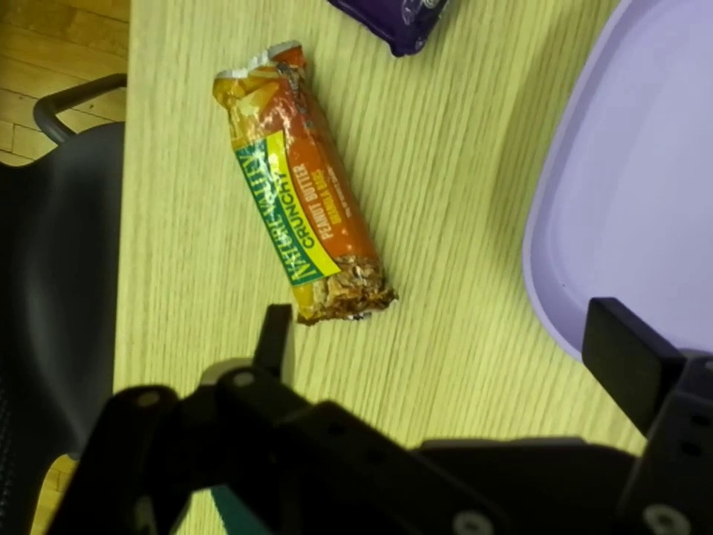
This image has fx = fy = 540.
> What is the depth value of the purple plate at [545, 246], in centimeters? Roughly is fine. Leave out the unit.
25
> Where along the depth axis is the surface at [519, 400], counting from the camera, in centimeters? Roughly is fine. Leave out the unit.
28
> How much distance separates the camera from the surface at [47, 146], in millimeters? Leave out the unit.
1042
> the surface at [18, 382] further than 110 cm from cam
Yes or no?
No.
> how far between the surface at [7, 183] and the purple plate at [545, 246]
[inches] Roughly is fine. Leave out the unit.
20
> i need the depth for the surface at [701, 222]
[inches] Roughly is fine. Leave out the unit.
10
